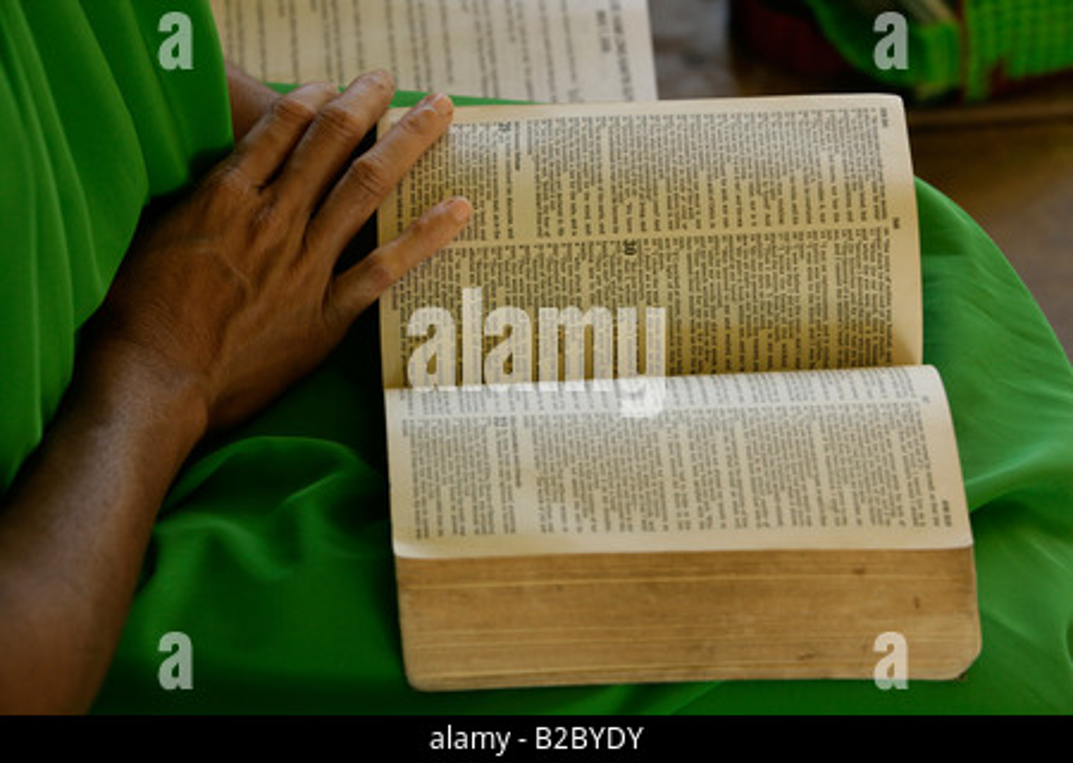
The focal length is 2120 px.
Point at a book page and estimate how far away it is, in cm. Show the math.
Pixel: (678, 468)
Opposite edges: (392, 473), (954, 458)
Span in pixels = sqrt((954 - 392)^2 + (473 - 458)^2) = 562 px
Actual span ≈ 20.2 cm
Distance from the camera = focal length * actual span / span in pixels = 2120 * 20.2 / 562 = 76.2 cm
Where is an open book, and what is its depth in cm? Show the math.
Pixel: (671, 401)
Opposite edges: (609, 106), (728, 673)
Span in pixels = sqrt((728 - 609)^2 + (673 - 106)^2) = 579 px
Actual span ≈ 21.3 cm
Distance from the camera = focal length * actual span / span in pixels = 2120 * 21.3 / 579 = 78.0 cm
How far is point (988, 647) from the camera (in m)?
0.754
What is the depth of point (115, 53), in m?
0.785
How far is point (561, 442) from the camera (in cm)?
77.0
